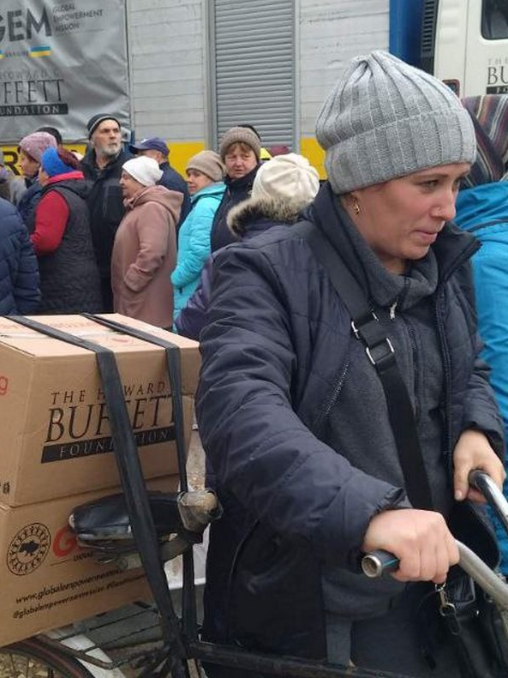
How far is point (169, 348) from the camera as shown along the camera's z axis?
6.15ft

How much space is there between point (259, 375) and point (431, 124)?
1.71 feet

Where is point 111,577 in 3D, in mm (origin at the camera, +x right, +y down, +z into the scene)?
(-288, 481, 1897)

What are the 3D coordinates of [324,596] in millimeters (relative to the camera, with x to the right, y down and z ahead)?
(119, 441, 1630)

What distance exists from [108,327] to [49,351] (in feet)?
1.10

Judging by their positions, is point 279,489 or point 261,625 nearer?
point 279,489

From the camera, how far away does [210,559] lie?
1.72 metres

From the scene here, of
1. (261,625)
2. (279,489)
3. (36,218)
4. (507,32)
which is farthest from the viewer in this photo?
(507,32)

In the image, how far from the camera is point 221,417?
146 cm

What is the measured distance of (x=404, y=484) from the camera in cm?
164

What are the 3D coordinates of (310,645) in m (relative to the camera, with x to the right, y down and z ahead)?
(0.09, 0.52, 1.60)

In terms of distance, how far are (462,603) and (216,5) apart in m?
6.95

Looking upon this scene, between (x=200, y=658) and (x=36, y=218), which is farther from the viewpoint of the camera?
(x=36, y=218)

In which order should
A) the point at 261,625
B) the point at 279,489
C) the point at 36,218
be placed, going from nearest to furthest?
1. the point at 279,489
2. the point at 261,625
3. the point at 36,218

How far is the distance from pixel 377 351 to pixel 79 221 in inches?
152

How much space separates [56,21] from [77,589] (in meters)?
7.87

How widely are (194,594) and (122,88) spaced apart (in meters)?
7.16

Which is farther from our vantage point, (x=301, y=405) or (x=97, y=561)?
(x=97, y=561)

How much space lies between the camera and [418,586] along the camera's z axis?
1738 millimetres

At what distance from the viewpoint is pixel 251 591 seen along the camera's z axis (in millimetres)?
1598

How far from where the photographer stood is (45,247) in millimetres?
5104

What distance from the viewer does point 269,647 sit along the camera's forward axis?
1641 mm

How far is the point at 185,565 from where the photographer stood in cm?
169
